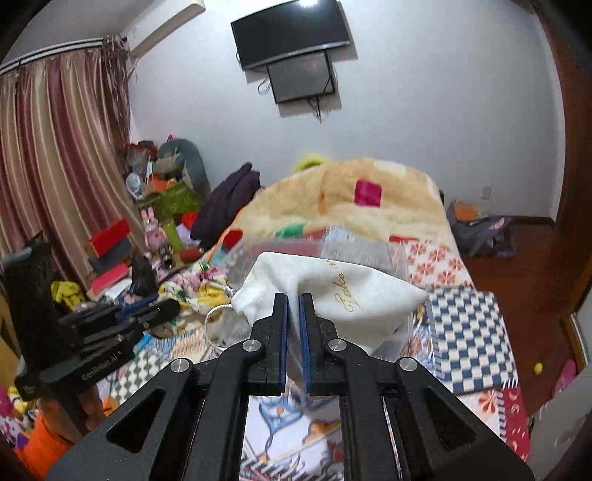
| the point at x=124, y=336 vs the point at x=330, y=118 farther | The point at x=330, y=118 |
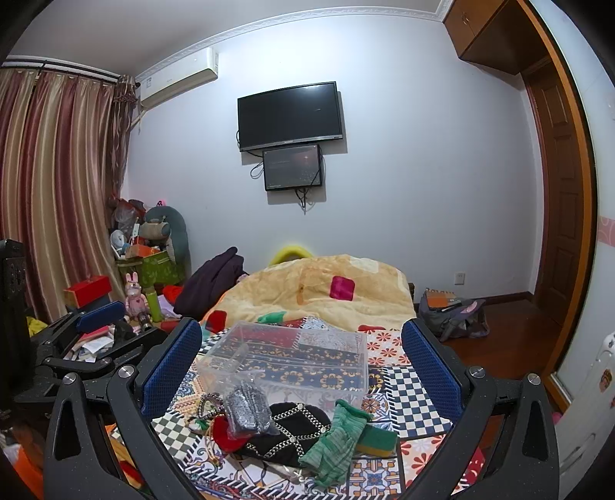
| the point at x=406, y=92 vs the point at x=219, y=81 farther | The point at x=219, y=81 |
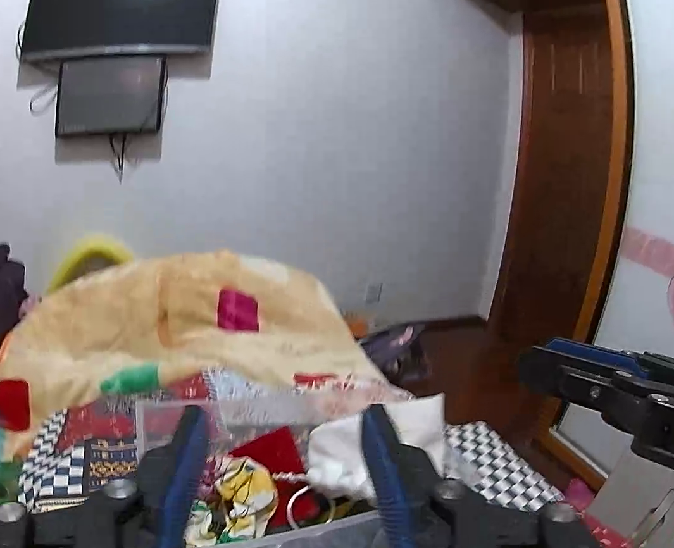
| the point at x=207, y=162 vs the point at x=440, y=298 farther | The point at x=440, y=298 |
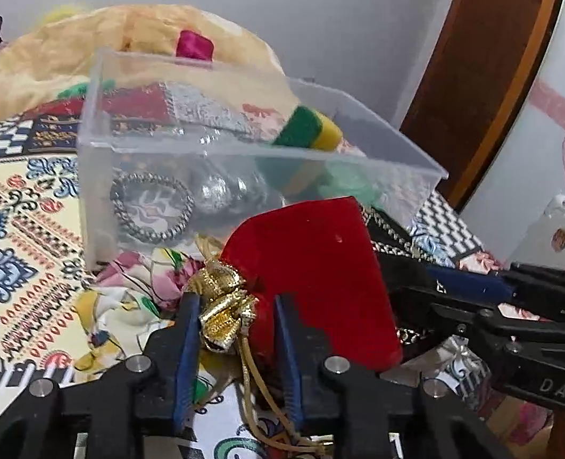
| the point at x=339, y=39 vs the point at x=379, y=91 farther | The point at x=379, y=91 |
